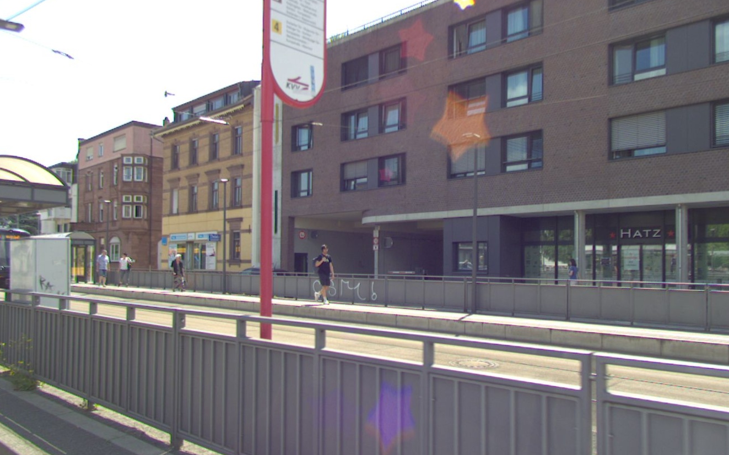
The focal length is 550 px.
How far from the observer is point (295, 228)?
118ft

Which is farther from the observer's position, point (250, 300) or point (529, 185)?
point (529, 185)

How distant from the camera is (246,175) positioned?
39021 mm

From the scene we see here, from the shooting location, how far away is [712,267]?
2109cm

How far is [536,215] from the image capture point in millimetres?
25808

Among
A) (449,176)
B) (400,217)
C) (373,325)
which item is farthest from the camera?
(400,217)

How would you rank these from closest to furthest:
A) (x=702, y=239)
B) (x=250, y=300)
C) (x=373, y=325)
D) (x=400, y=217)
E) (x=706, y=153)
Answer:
(x=373, y=325) < (x=250, y=300) < (x=706, y=153) < (x=702, y=239) < (x=400, y=217)

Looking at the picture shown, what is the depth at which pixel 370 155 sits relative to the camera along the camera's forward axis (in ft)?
101

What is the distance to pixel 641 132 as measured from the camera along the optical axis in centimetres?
2125

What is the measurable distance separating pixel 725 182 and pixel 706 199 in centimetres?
79

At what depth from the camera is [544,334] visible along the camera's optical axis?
428 inches

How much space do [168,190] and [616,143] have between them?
1438 inches

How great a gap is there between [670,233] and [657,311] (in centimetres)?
1221

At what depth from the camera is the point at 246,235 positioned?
38661 millimetres

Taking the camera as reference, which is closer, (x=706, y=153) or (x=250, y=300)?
(x=250, y=300)

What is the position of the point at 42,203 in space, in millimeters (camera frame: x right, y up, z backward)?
(-6151, 433, -10505)

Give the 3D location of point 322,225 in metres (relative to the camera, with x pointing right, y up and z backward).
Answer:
(-2.91, 0.14, -37.71)

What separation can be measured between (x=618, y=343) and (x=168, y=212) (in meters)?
42.4

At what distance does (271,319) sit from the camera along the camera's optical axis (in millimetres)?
14996

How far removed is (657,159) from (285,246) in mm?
22122

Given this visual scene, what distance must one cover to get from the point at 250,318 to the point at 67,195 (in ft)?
21.9

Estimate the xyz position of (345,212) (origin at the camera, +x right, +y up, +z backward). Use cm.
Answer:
(-115, 83, -3239)

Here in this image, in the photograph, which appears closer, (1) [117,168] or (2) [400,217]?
(2) [400,217]
